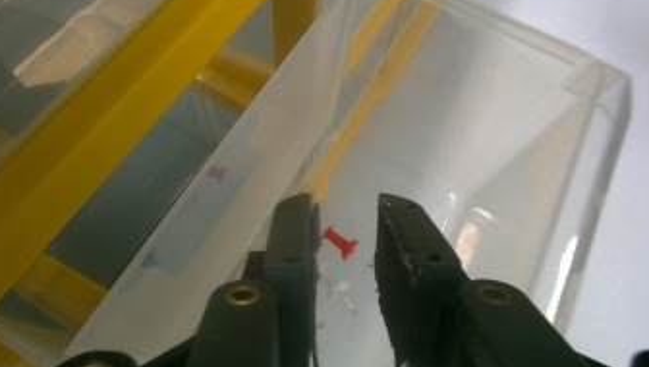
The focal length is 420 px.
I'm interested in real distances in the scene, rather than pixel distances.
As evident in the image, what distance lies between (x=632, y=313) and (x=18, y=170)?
34.8cm

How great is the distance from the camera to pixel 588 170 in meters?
0.33

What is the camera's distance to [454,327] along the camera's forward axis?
0.07 metres

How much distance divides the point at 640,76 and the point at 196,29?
1.392 ft

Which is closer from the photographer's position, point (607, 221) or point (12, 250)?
point (12, 250)

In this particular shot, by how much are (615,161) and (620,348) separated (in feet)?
0.47

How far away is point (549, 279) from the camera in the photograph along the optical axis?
28.7cm

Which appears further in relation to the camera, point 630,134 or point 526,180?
point 630,134

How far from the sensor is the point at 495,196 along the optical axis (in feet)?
1.02

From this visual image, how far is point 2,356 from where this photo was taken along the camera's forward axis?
64 millimetres

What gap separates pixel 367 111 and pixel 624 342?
232mm

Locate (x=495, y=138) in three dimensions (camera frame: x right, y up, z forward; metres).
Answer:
(0.133, 0.035, 0.335)

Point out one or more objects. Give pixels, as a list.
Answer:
- red pushpin (338,242)
- pulled-out clear drawer (514,145)

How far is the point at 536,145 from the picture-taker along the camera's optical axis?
1.102 feet

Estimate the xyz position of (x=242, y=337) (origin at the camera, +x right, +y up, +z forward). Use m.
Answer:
(-0.012, -0.023, 0.061)

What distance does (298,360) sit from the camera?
0.08 m

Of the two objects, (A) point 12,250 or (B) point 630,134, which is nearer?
(A) point 12,250

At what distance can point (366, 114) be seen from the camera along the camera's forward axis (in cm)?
32.6
